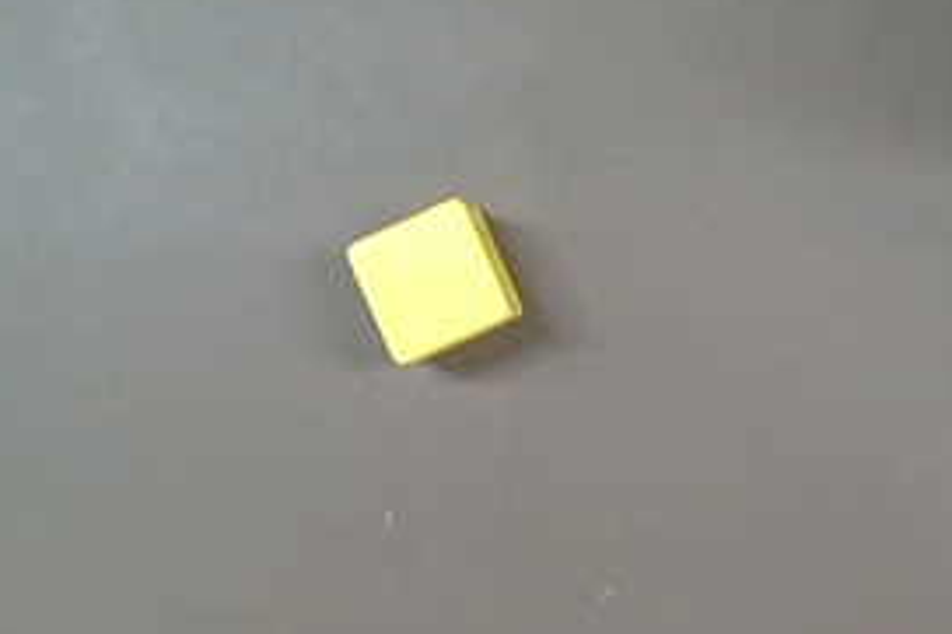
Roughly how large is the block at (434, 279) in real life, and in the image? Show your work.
True size ≈ 5.3 cm
Endpoints: (372, 308), (500, 251)
Size in pixels = √((500 − 372)² + (308 − 251)²) = 140 px
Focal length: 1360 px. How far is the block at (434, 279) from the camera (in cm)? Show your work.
Depth = focal length × true size / size in pixels = 1360 × 5.3 / 140 = 51.5 cm
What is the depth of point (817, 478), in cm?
57.0
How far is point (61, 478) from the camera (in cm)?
57.9
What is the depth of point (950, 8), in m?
0.544
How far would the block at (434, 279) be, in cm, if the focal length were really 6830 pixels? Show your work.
Depth = focal length × true size / size in pixels = 6830 × 5.3 / 140 = 258.6 cm
